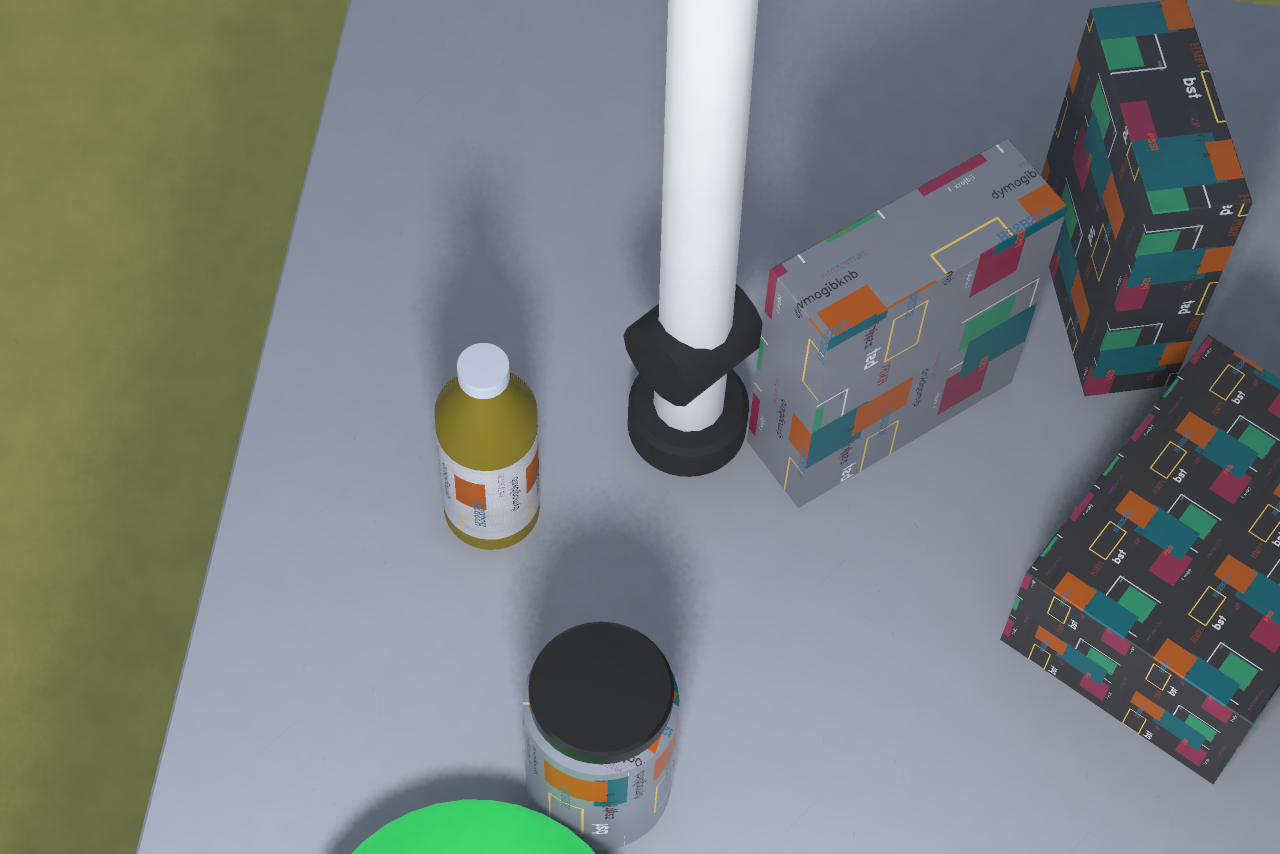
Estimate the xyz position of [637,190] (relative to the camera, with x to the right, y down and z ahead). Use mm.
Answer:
(-2, -163, 1677)

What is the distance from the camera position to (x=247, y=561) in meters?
1.534

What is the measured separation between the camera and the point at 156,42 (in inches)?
100.36

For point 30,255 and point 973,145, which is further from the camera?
point 30,255

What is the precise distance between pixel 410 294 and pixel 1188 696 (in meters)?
0.574

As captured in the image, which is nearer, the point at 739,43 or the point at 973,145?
the point at 739,43

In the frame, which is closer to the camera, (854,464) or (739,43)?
(739,43)

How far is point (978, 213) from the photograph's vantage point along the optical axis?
142.3 centimetres

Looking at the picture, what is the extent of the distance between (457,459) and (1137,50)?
478 mm

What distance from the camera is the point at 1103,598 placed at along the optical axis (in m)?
1.428

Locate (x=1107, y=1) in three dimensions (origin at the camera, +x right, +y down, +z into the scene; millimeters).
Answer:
(339, -308, 1767)

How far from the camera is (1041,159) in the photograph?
1.698m

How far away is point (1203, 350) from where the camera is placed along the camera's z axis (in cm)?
151.1

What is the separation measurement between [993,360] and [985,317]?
7.3 centimetres

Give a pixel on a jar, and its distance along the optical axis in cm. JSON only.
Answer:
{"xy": [600, 733], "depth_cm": 132.3}

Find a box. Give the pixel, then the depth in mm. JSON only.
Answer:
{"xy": [1141, 195], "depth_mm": 1434}

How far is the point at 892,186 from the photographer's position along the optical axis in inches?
66.29

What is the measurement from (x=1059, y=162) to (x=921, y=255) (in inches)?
9.15

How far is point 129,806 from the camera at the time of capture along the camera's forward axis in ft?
7.045
